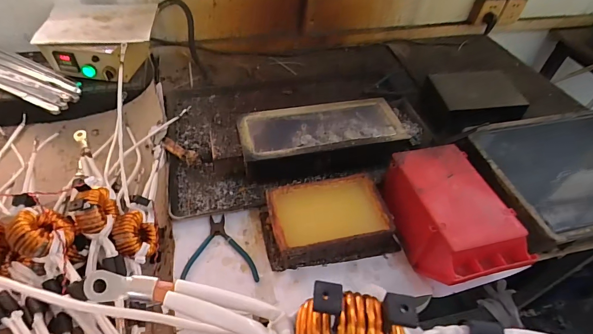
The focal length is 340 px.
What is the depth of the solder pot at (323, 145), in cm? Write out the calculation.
Opposite edges: (242, 153), (407, 132)
Actual size ≈ 36.2 cm
Size in the image = √((407 − 242)² + (153 − 132)²) = 166 px
Distance from the camera = focal length × actual size / size in the image = 340 × 36.2 / 166 = 74.1 cm
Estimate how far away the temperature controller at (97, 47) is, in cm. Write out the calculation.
Opposite edges: (30, 42), (149, 42)
Actual size ≈ 30.1 cm
Size in the image = 149 − 30 = 119 px
Distance from the camera = focal length × actual size / size in the image = 340 × 30.1 / 119 = 86.0 cm
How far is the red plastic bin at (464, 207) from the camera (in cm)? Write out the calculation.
Opposite edges: (425, 148), (477, 278)
Actual size ≈ 24.2 cm
Size in the image = √((477 − 425)² + (278 − 148)²) = 140 px
Distance from the camera = focal length × actual size / size in the image = 340 × 24.2 / 140 = 58.8 cm
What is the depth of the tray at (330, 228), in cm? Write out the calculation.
Opposite edges: (262, 235), (390, 214)
Actual size ≈ 23.4 cm
Size in the image = √((390 − 262)² + (235 − 214)²) = 130 px
Distance from the camera = focal length × actual size / size in the image = 340 × 23.4 / 130 = 61.2 cm
